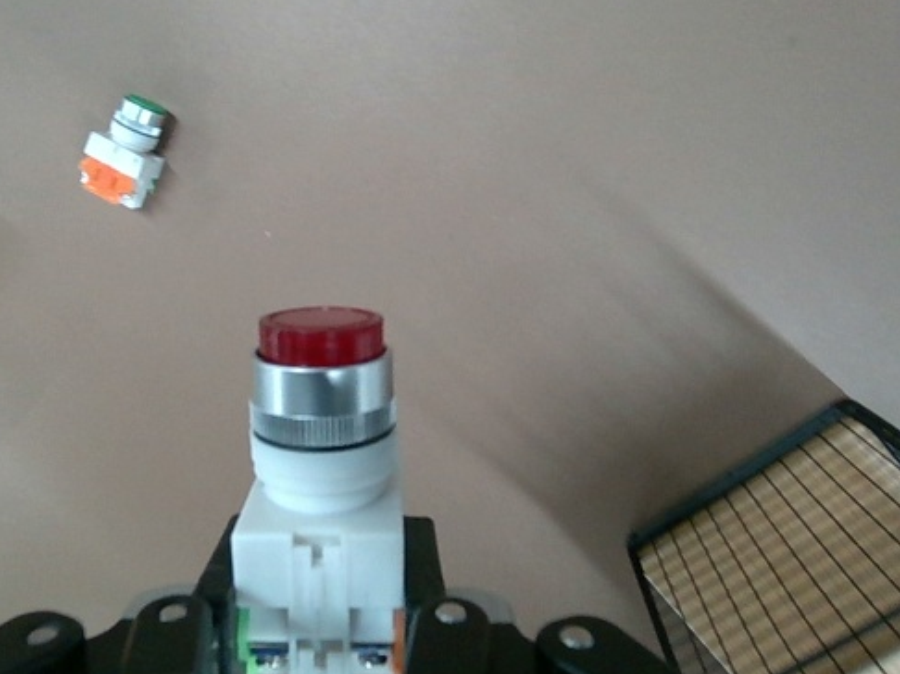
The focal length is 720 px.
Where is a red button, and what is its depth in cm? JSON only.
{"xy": [308, 336], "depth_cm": 13.2}
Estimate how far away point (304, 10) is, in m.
0.417
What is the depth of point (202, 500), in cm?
50.1
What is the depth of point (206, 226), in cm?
45.6
